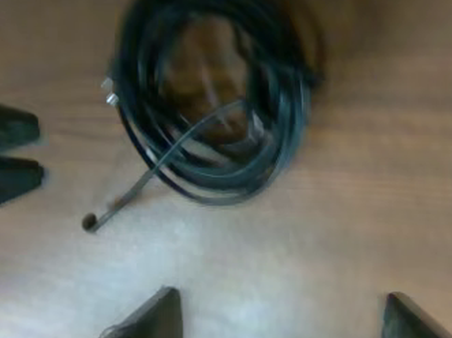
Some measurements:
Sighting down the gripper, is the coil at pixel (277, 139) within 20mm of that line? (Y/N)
Y
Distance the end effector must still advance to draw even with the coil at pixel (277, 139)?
107mm
